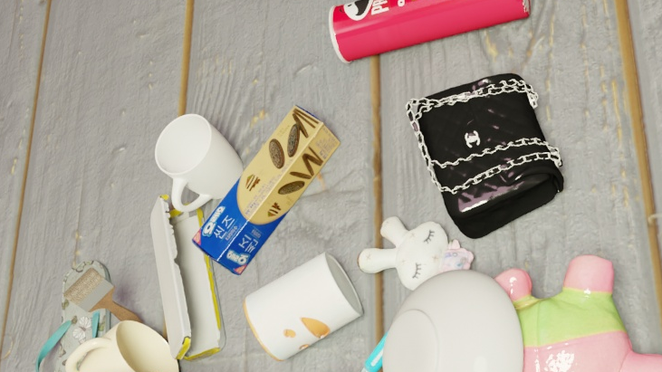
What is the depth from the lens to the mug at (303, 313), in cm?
90.5
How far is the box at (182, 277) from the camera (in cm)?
101.5
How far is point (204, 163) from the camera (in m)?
0.986
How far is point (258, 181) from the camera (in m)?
0.963
